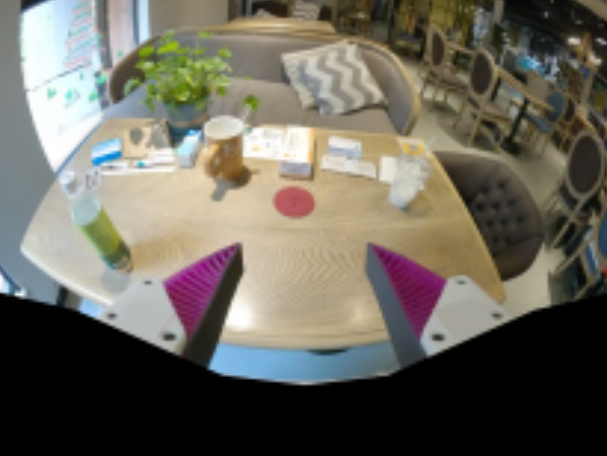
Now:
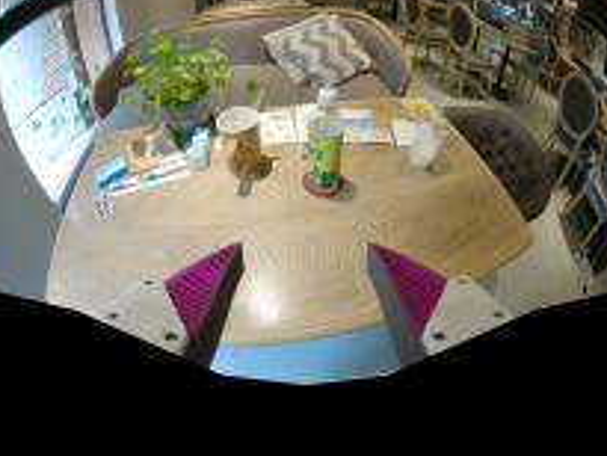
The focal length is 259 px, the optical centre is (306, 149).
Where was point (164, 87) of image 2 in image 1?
[167, 85]
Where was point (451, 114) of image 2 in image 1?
[449, 159]
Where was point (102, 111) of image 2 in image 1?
[115, 96]
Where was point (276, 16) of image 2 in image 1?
[299, 37]
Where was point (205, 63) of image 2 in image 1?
[208, 70]
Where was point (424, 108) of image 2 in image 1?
[419, 148]
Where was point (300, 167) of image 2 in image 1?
[276, 184]
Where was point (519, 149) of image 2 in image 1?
[514, 204]
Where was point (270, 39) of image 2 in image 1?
[288, 60]
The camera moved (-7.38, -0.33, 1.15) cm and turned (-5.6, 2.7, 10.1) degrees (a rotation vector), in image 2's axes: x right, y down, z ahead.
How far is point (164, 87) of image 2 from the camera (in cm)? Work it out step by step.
Match in image 1: (167, 85)
Lens distortion: too large to triangulate
Depth ≈ 54.3 cm
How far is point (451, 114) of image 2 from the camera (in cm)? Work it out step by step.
Match in image 1: (449, 159)
Lens distortion: too large to triangulate
Depth ≈ 94.1 cm
